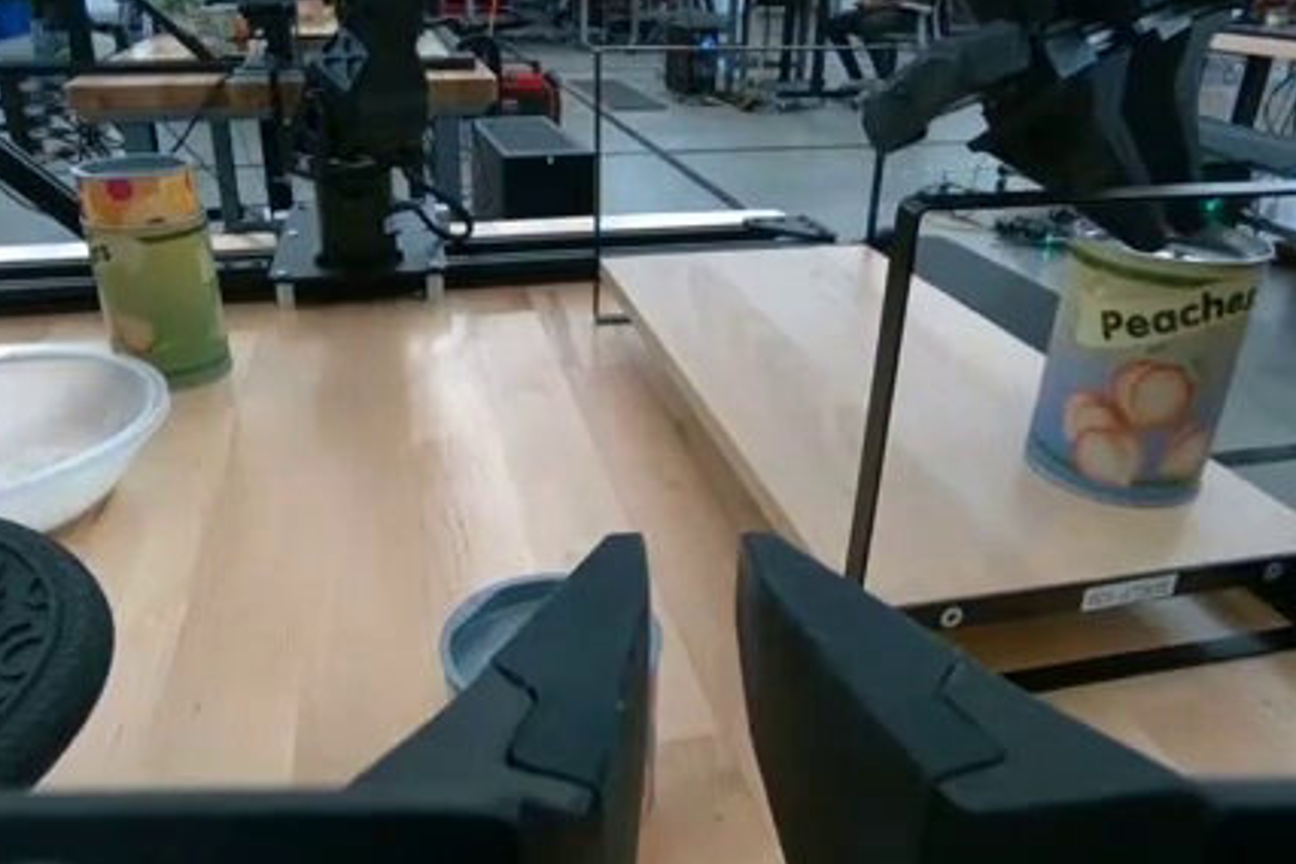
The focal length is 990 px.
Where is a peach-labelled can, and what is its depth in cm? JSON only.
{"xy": [1142, 360], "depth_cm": 34.9}
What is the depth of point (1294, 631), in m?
0.378
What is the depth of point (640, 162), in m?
3.479
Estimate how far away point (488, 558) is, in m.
0.427
